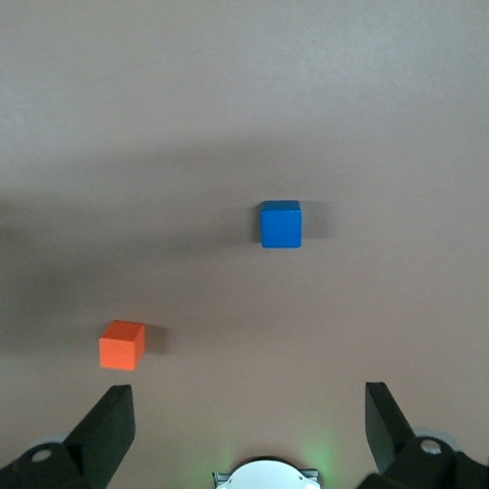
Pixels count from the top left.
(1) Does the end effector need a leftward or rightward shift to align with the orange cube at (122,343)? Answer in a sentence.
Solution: To bring the tool in line with the orange cube at (122,343), nudge it left.
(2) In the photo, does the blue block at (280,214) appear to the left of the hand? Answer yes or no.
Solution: No.
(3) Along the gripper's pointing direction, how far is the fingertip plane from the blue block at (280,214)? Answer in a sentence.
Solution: For the fingertips to be even with the blue block at (280,214), the arm must advance 33.0 cm.
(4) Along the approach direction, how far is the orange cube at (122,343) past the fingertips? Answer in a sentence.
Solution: Moving straight along its axis, the tool tip reaches the level of the orange cube at (122,343) after 38.2 cm.
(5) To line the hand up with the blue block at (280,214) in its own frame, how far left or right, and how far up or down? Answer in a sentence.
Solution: Aligning the claw with the blue block at (280,214) in the end effector's frame takes 2.0 cm right and 6.1 cm up.
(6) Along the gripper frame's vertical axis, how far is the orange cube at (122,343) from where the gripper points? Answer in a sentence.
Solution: For the arm to point straight at the orange cube at (122,343), its up/down shift in the gripper's frame is 12.3 cm down.
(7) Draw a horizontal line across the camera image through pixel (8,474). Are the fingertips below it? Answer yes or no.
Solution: No.
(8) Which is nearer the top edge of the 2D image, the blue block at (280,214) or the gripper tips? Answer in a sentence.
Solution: The blue block at (280,214) is closer to the top edge than the gripper tips.
